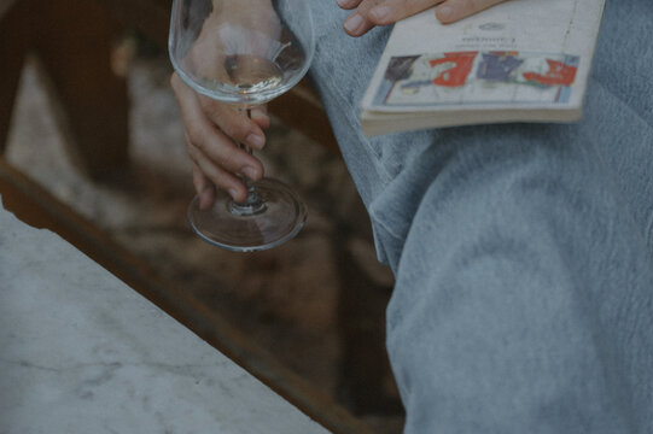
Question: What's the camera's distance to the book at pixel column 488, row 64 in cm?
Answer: 94

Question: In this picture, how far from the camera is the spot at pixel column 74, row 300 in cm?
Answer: 110

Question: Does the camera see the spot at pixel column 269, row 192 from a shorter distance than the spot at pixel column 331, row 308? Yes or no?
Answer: yes

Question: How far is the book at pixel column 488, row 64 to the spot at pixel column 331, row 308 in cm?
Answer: 57

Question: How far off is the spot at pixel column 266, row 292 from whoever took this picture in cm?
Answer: 134

